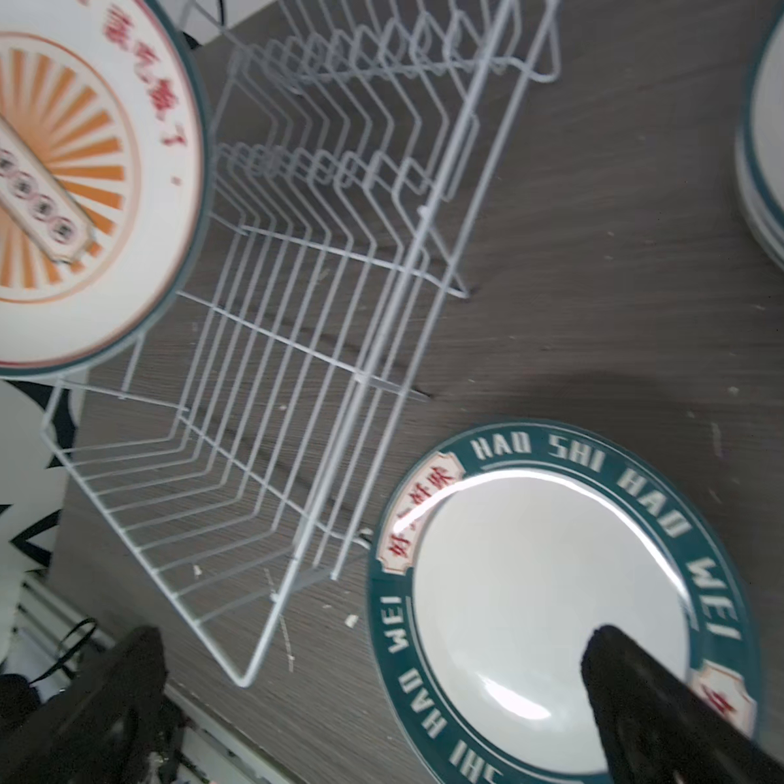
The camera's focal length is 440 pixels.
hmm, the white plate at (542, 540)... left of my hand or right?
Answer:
Right
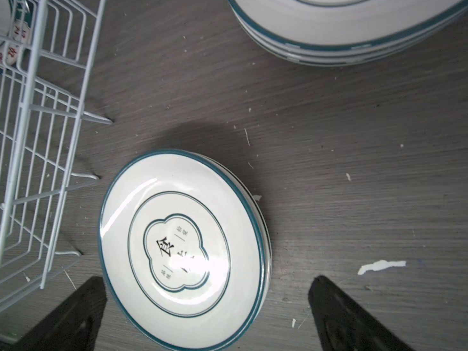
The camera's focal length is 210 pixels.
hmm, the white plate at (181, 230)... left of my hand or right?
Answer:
Left
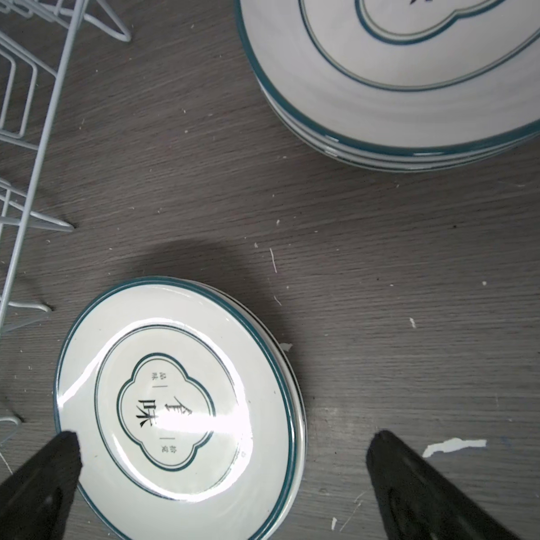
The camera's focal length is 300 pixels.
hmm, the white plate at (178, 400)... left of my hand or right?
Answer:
Left
